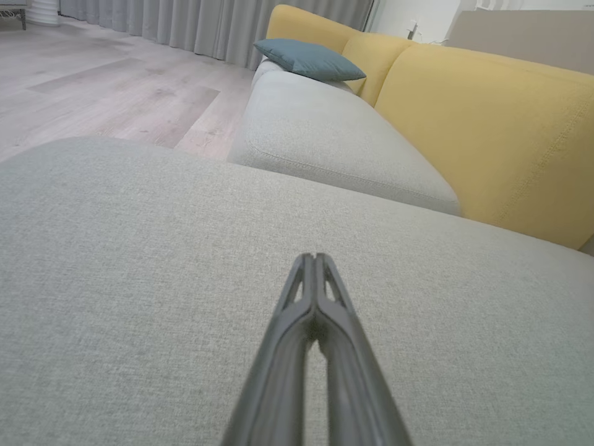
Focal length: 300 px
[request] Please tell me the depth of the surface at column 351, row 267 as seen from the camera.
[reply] 29.1 centimetres.
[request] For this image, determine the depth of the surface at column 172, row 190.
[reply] 33.4 centimetres.
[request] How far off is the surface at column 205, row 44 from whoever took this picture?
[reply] 331.0 centimetres.
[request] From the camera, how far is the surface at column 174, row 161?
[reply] 40.7 centimetres.
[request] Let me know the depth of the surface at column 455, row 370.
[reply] 22.3 centimetres.
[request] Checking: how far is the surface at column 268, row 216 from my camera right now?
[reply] 33.4 centimetres.
